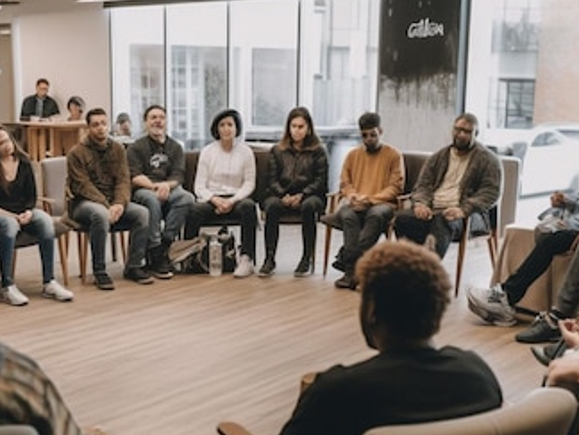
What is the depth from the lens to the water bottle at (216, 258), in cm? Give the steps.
Edges: (215, 235), (216, 276)
Physical size across the view ≈ 30.8 cm
Size in pixels = √((216 − 215)² + (276 − 235)²) = 41 px
Focal length ≈ 910 px
Distance = focal length × physical size ÷ size in pixels = 910 × 30.8 ÷ 41 = 683.6 cm
